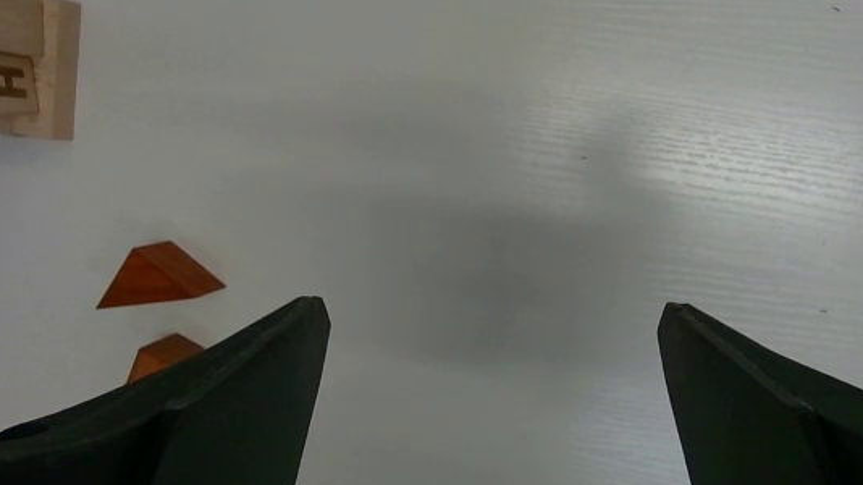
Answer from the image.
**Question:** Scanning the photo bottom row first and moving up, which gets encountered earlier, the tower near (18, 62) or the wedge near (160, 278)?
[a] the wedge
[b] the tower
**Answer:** [a]

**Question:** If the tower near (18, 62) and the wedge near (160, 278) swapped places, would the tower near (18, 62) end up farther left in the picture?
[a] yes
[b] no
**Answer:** [b]

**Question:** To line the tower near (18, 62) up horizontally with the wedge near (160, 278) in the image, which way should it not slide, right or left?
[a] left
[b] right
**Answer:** [a]

